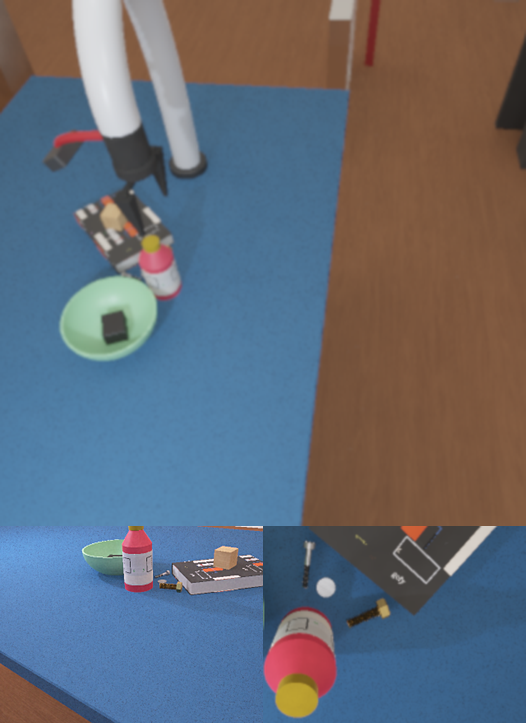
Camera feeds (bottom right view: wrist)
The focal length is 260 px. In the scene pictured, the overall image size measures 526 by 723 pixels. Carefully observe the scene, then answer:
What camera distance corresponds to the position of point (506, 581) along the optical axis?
0.33 meters

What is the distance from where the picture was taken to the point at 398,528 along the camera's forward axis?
25.5cm

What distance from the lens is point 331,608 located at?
28.7 cm

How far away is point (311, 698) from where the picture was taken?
0.17 m

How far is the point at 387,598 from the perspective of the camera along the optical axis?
0.986 ft
